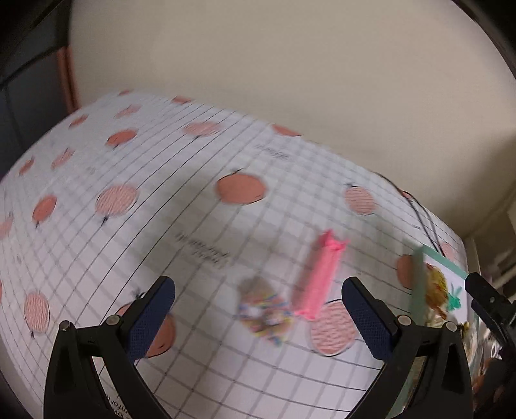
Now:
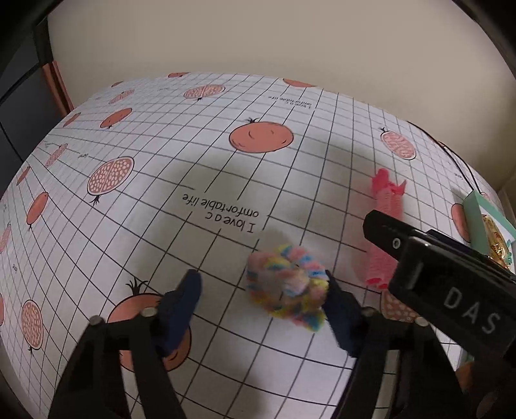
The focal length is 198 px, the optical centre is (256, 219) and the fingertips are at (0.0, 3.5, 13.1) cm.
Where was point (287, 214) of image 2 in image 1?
[250, 258]
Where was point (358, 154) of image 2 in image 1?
[317, 211]
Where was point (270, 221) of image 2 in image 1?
[237, 262]
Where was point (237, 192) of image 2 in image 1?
[216, 236]
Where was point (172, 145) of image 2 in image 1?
[170, 183]
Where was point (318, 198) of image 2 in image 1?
[275, 248]
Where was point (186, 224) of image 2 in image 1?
[177, 256]
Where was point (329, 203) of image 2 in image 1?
[282, 253]
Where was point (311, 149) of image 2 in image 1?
[279, 204]
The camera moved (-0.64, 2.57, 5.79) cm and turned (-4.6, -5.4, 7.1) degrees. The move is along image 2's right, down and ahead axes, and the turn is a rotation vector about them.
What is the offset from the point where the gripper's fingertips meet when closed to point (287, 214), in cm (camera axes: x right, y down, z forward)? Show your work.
Match in image 1: (250, 258)
Lens distortion: small
Corrected for the turn = (250, 258) rotated by (4.6, 5.4, -7.1) degrees = (272, 241)
Shift in y = 241 - 214 = 27 px
Pixels from centre = 241 - 219 = 22 px
Depth = (focal length * move down - pixels from centre * move ahead) / shift = (198 * 2.57 - 22 * 5.79) / 27 = (508.86 - 127.38) / 27 = 381.48 / 27 = 14.1 cm
Right of the camera = (x - centre x) * depth / focal length = (287 - 256) * 14.1 / 198 = 2.2 cm
Down from the camera = (y - centre y) * depth / focal length = (214 - 219) * 14.1 / 198 = -0.4 cm
Offset = (right, down, depth) - fingertips = (2.2, -0.4, 14.1) - (0.0, 3.5, 13.1) = (2.2, -3.9, 1.0) cm
Would the fingertips close on that exact spot? no
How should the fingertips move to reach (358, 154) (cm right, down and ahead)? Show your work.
Match in image 1: (317, 211)
Lens distortion: too large to triangulate
Estimated depth ≈ 17.4 cm
Right of the camera ≈ 10.3 cm
Down from the camera ≈ -6.5 cm
Offset = (right, down, depth) - fingertips = (10.3, -6.5, 17.4) - (0.0, 3.5, 13.1) = (10.3, -10.0, 4.3) cm
Would the fingertips close on that exact spot? no
